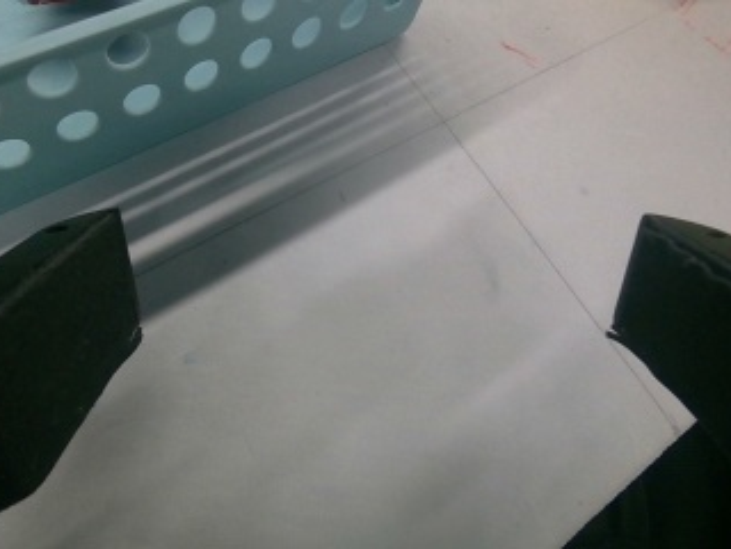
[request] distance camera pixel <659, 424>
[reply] ~13.3 cm
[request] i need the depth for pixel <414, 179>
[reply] ~14.3 cm
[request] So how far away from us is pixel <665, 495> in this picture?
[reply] ~12.6 cm
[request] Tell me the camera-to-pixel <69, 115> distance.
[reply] ~9.8 cm
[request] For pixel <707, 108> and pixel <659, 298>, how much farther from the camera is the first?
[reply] ~9.5 cm
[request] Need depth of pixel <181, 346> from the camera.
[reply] ~11.5 cm
